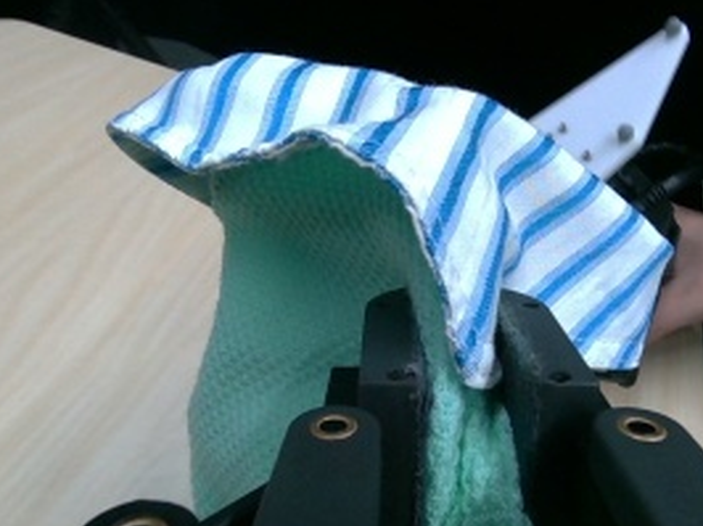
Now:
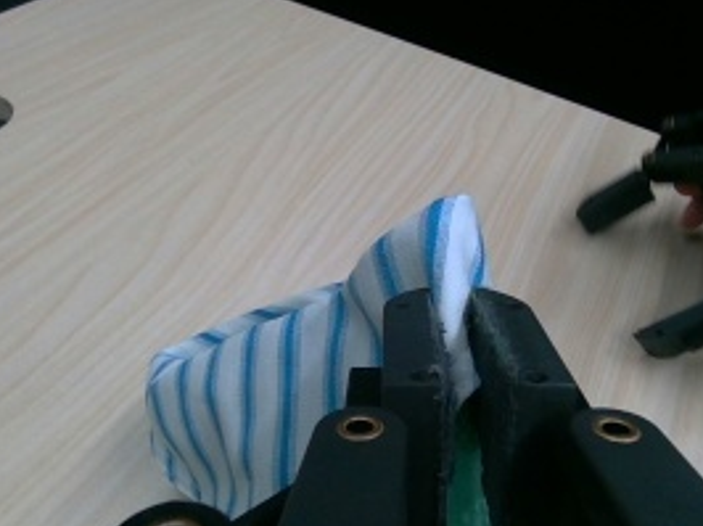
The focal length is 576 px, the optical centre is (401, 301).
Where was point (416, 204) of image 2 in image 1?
hidden
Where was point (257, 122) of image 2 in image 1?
[114, 193]
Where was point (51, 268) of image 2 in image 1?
out of view
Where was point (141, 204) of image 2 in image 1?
out of view
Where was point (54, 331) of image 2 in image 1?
out of view
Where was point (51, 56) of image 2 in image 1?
out of view
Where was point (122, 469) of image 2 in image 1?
out of view
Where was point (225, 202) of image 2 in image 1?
[79, 279]
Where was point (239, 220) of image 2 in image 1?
[93, 297]
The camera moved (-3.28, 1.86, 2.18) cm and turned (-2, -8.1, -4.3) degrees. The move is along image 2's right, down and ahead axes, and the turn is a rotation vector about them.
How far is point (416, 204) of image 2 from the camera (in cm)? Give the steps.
Same point in image 1: hidden, so can't triangulate
Depth by eye ≈ 32.4 cm
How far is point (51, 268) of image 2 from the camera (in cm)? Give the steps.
Same point in image 1: out of view, so can't triangulate
Depth by eye ≈ 26.3 cm
